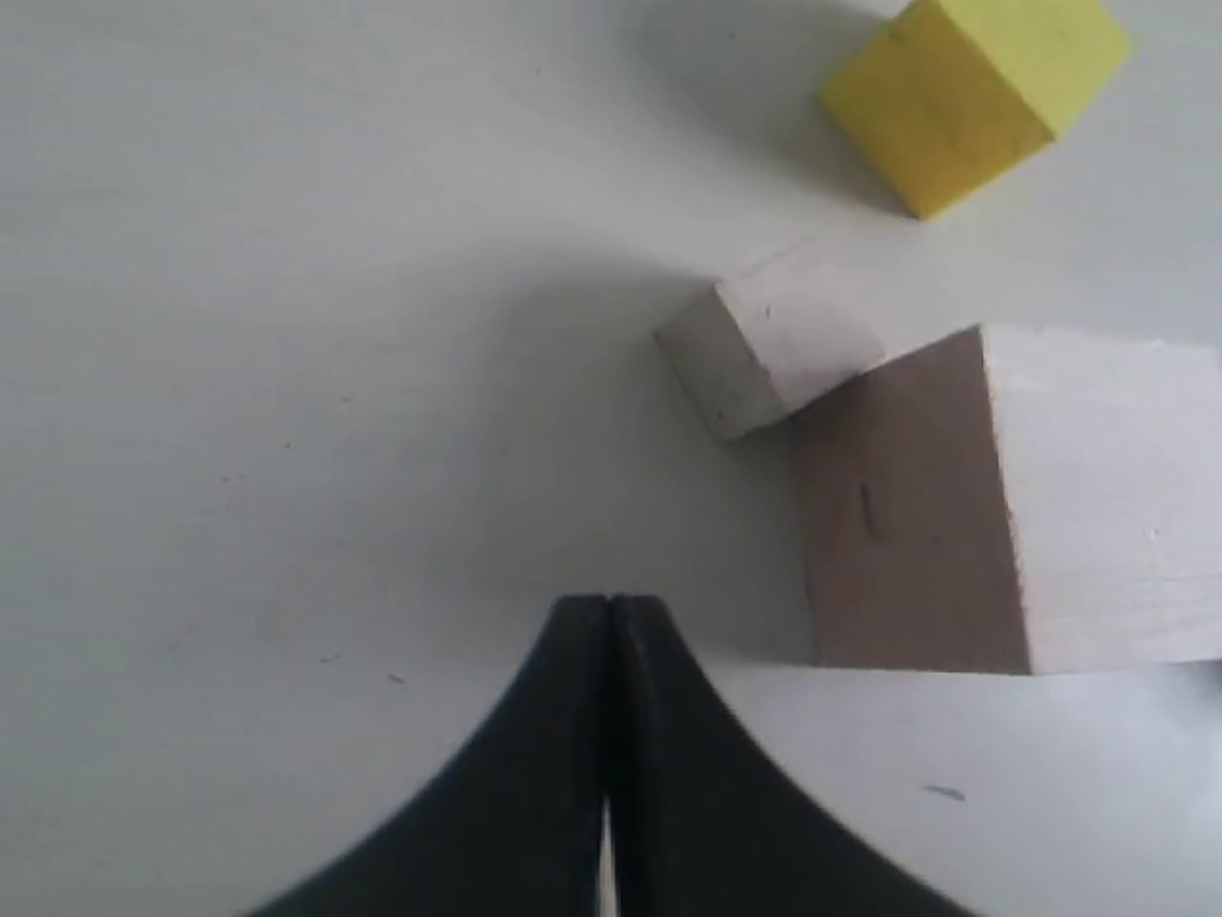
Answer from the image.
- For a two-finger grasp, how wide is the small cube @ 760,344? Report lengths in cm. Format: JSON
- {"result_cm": 4.8}
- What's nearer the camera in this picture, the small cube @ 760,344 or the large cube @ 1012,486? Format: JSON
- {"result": "large cube"}
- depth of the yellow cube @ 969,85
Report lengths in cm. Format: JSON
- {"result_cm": 28.2}
